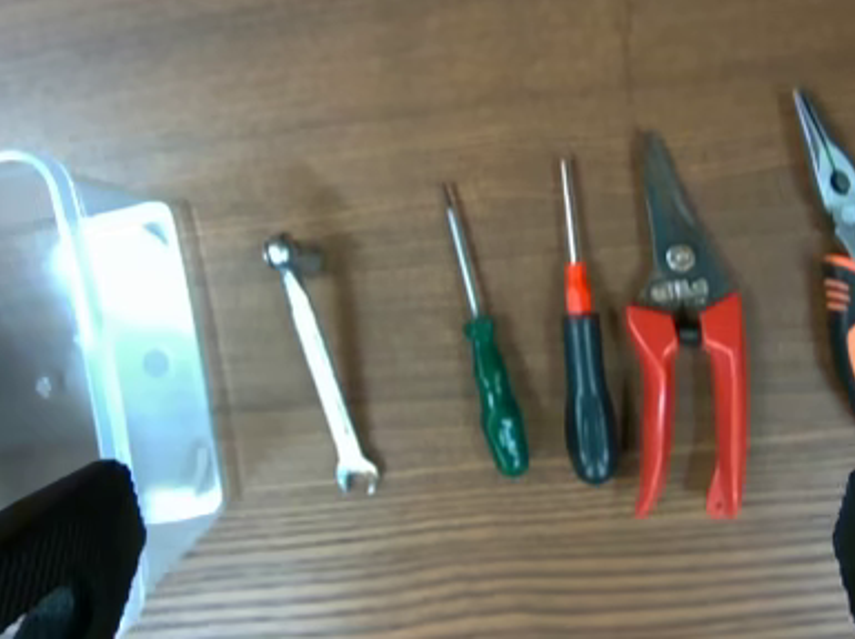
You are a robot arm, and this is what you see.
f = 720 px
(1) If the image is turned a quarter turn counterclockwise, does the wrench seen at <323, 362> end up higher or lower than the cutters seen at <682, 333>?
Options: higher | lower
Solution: lower
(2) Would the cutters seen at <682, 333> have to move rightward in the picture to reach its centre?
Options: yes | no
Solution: no
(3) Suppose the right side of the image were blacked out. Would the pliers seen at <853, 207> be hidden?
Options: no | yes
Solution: yes
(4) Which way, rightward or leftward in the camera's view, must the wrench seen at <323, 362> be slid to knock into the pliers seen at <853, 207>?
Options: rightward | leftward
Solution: rightward
